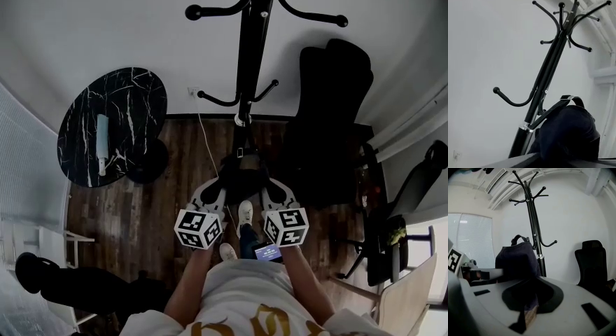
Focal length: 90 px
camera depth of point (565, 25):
36.4 centimetres
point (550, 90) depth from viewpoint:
107.4 centimetres
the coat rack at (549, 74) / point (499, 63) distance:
71.5 centimetres
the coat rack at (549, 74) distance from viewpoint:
29.4 centimetres
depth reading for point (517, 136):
24.8 centimetres
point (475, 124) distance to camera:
71.8 centimetres
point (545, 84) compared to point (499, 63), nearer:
point (545, 84)
